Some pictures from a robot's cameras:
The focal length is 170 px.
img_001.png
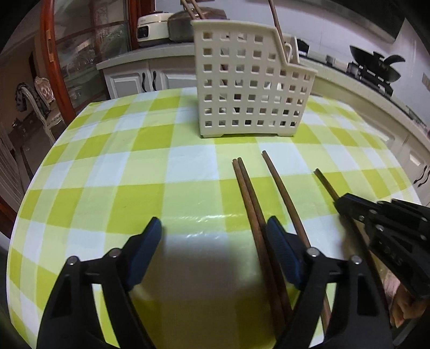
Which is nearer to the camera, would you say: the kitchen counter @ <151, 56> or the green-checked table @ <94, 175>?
The green-checked table is closest.

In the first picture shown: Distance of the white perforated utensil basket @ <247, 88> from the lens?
Approximately 166 mm.

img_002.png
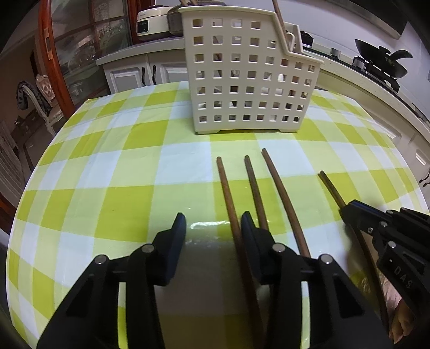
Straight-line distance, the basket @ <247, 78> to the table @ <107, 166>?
They're about 187 mm apart.

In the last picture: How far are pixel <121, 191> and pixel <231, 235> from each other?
approx 115 mm

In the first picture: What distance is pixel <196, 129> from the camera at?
Estimated at 233 mm.

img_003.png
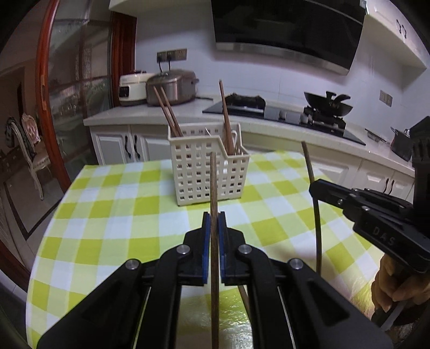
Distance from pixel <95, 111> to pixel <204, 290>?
Estimated: 1394 mm.

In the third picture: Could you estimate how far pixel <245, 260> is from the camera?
Depth: 74 mm.

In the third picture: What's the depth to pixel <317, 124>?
Somewhere near 691 mm.

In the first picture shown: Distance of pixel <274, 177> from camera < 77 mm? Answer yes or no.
no

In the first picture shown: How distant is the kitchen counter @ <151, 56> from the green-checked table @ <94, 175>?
594 mm

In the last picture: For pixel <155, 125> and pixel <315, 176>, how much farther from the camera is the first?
Pixel <155, 125> is farther by 236 mm.

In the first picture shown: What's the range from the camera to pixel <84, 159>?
About 196 mm.

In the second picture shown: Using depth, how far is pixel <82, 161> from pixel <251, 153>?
230 mm or so.

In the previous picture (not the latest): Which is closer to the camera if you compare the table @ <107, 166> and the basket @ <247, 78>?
The basket is in front.

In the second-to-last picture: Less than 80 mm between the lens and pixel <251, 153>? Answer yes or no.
no

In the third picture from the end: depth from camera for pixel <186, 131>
Roughly 230 mm from the viewpoint.

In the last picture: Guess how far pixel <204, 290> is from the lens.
The camera is 193 mm from pixel <204, 290>.

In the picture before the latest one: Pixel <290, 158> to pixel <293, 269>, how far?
About 139 mm apart.

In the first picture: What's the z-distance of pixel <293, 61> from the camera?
About 175 mm from the camera.

